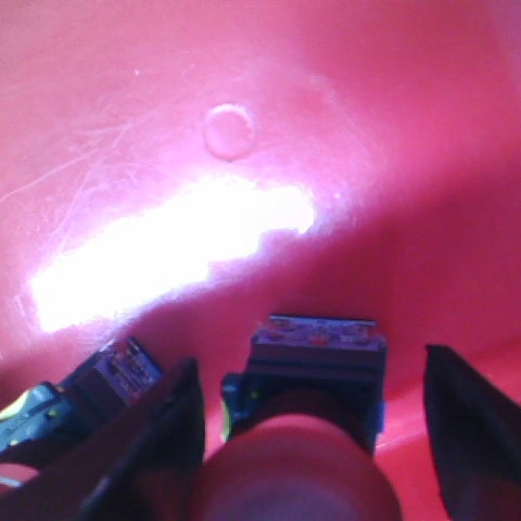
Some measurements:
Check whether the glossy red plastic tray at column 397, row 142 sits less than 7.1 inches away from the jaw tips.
Yes.
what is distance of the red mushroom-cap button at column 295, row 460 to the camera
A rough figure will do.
3 inches.
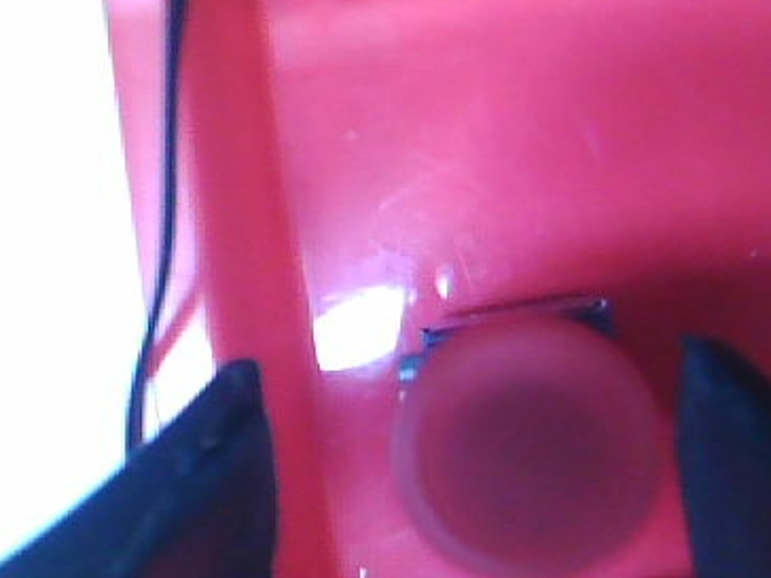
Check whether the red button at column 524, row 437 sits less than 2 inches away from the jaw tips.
Yes.
